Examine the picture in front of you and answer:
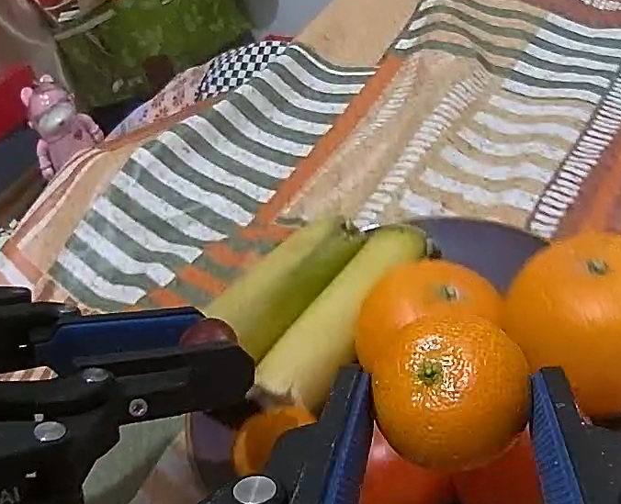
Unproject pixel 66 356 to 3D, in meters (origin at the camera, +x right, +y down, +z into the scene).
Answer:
(-0.077, 0.031, 0.162)

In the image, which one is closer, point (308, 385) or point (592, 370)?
point (592, 370)

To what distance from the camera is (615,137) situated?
31.6cm

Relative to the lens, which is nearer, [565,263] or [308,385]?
[565,263]

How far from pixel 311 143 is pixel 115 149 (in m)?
0.167

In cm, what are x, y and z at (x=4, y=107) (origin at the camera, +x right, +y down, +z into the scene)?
(-60.8, -26.5, 96.2)

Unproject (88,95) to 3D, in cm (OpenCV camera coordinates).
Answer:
(-70.3, -46.6, 161.6)

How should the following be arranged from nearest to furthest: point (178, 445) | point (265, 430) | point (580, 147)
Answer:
point (265, 430)
point (178, 445)
point (580, 147)

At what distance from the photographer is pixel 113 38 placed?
139.9 centimetres

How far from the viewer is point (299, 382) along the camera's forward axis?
22.1cm

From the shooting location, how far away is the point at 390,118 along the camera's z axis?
40.0cm

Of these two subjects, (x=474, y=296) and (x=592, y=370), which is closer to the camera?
(x=592, y=370)

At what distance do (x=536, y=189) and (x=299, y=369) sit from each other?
0.168m

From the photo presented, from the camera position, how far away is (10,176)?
982 mm

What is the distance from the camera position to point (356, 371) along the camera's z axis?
114mm

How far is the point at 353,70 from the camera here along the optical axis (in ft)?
1.539

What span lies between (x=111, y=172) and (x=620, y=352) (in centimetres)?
38.6

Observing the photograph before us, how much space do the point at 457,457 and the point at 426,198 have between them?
231 millimetres

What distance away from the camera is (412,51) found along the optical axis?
1.435 ft

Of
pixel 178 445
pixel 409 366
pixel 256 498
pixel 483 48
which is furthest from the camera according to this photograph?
pixel 483 48

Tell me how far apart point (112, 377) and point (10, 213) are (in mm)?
1018

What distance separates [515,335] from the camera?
182 millimetres

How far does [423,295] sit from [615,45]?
1.047 ft
